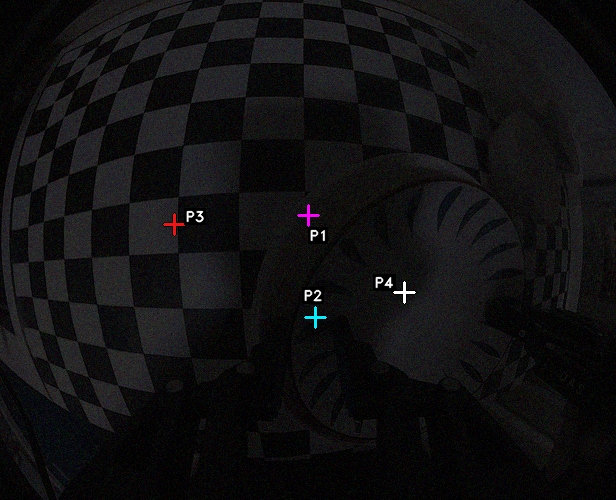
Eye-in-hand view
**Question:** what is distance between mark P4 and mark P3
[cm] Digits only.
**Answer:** 15.9

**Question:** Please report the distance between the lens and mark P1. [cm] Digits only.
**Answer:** 11.4

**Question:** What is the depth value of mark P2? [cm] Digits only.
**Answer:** 12.4

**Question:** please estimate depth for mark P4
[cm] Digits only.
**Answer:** 14.3

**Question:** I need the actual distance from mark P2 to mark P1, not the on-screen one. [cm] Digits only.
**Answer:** 5.4

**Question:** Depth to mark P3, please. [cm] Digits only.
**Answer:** 14.0

